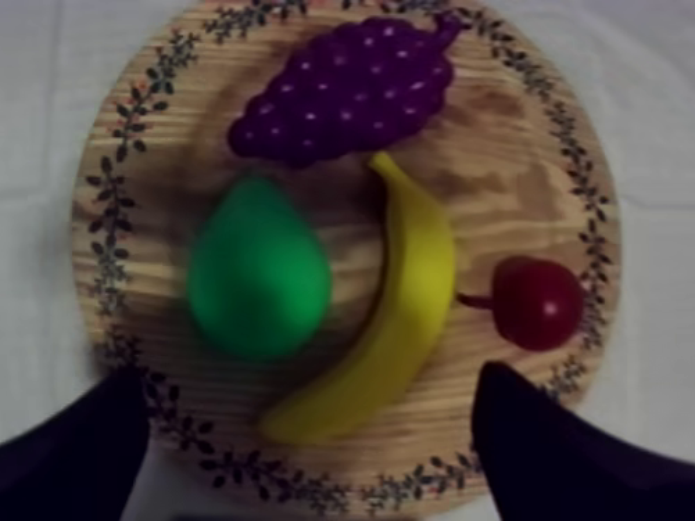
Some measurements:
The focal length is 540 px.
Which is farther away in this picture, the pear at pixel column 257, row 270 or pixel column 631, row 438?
Pixel column 631, row 438.

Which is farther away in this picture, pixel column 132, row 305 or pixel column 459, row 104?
Pixel column 459, row 104.

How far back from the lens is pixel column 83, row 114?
24.0 centimetres.

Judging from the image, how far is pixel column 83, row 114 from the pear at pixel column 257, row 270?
13.0 centimetres.

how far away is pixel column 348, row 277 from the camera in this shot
26.5 centimetres.

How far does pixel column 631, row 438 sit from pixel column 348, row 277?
21.7 centimetres.

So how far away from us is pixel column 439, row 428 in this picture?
26.4 centimetres.

